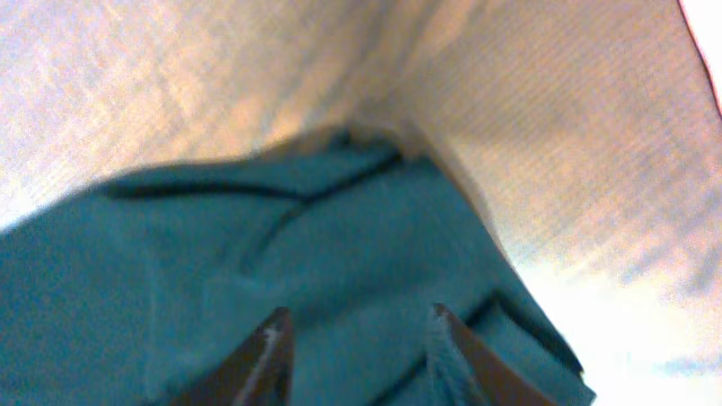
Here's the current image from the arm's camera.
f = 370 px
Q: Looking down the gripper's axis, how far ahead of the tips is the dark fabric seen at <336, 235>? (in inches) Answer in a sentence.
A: Along the tool axis, the dark fabric seen at <336, 235> sits beyond the tool tip by 4.8 inches.
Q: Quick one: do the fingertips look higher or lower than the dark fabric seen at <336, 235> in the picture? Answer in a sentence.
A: The fingertips are lower in the picture.
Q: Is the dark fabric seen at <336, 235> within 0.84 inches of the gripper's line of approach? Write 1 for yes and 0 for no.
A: 0
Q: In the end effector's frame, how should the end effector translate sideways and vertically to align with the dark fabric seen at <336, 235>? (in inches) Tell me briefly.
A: It's 0.5 inches left and 1.6 inches down.
